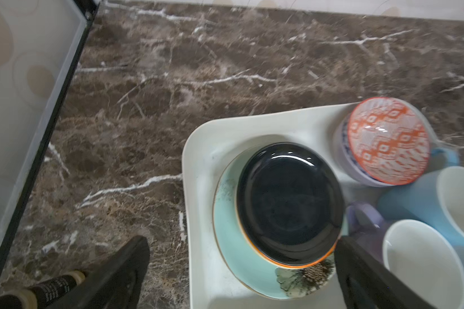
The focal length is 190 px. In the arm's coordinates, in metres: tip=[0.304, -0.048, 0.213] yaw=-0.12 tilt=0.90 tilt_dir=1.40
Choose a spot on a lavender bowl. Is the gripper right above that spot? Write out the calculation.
Lavender bowl: pixel (342, 149)
Spot straight below the gripper: (231, 240)
Error right in the picture: about 0.157 m
Error up in the picture: about 0.109 m
Picture right, in the arm's axes = (cos(yaw), sin(yaw)) = (cos(-0.12), sin(-0.12)) = (0.993, -0.120)
Picture up, in the arm's axes = (-sin(yaw), cos(yaw)) = (0.120, 0.993)
Move = error right * picture right + error up * picture up = 0.157 * (0.993, -0.120) + 0.109 * (0.120, 0.993) = (0.169, 0.089) m
New position = tip + move = (0.304, -0.048) + (0.169, 0.089) = (0.473, 0.041) m
Length of the move = sqrt(0.169^2 + 0.089^2) = 0.191 m
Lined up (within 0.02 m)? 0.191 >= 0.02, so no
